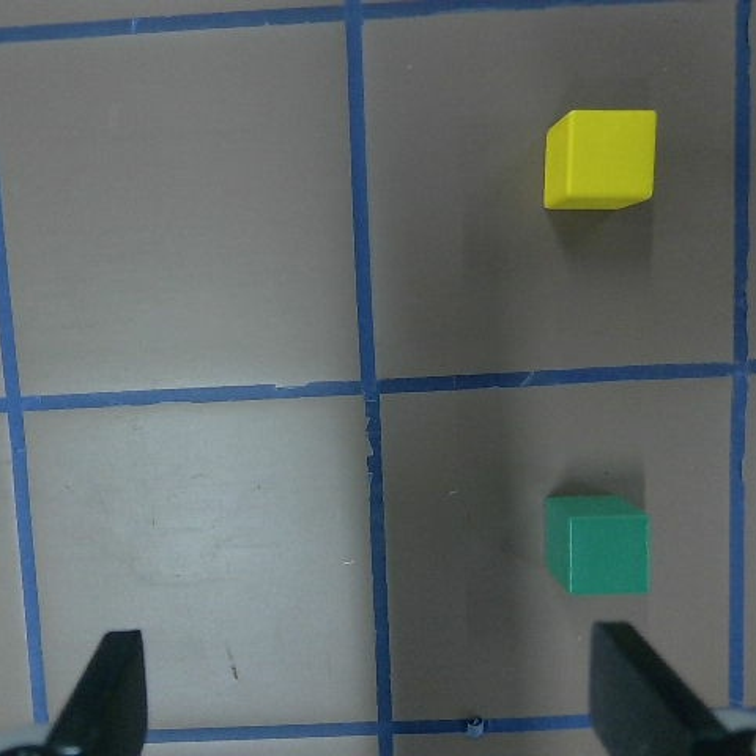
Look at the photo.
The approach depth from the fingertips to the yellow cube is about 28 centimetres.
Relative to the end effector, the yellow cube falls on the right.
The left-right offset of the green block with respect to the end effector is 16 centimetres to the right.
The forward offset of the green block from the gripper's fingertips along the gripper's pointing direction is 27 centimetres.
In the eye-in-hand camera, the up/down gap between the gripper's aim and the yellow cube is 16 centimetres up.
